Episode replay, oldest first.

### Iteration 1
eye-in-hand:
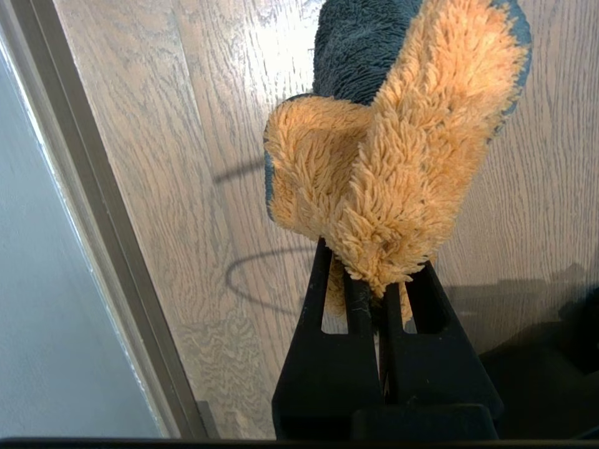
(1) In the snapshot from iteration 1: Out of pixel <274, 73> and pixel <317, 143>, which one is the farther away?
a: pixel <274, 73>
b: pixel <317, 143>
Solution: a
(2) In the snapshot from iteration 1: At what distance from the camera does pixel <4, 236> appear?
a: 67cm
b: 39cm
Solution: b

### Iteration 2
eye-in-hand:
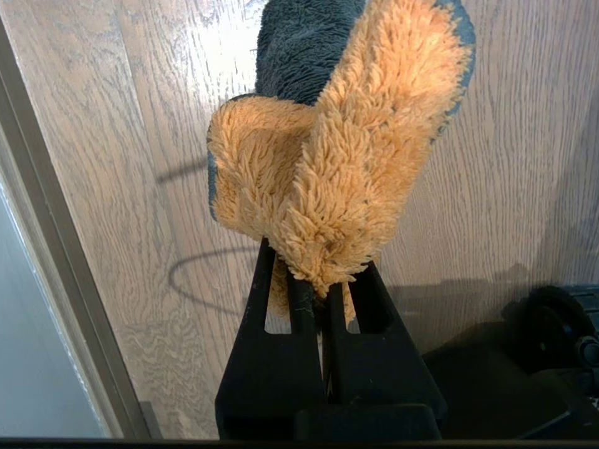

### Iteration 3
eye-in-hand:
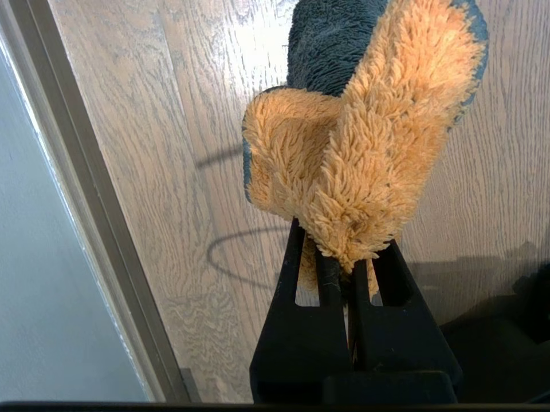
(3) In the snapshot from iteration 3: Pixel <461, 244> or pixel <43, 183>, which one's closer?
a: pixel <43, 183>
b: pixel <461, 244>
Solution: a
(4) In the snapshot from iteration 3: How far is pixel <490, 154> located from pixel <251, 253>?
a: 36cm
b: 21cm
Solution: a

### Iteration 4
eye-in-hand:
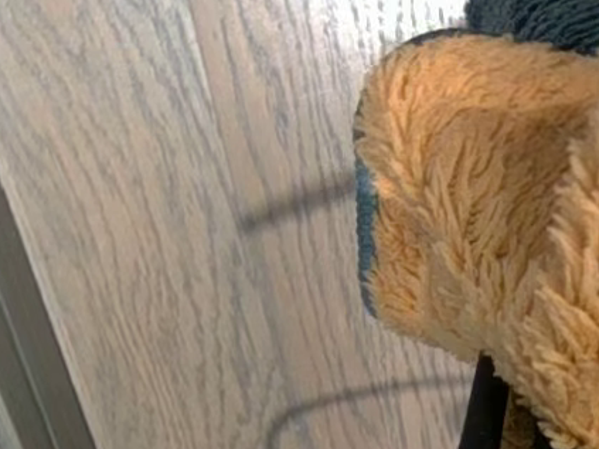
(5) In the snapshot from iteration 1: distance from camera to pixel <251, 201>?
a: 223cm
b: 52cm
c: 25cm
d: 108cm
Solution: b
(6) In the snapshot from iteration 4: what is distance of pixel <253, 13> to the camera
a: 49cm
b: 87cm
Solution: a
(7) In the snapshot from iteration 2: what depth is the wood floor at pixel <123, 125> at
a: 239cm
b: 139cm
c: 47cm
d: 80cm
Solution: c
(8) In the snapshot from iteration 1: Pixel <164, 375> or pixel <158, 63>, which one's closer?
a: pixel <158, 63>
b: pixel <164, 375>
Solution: a
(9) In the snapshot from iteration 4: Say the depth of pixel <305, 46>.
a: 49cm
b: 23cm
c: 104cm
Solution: a
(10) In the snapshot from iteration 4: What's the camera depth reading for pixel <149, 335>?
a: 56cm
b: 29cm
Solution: a
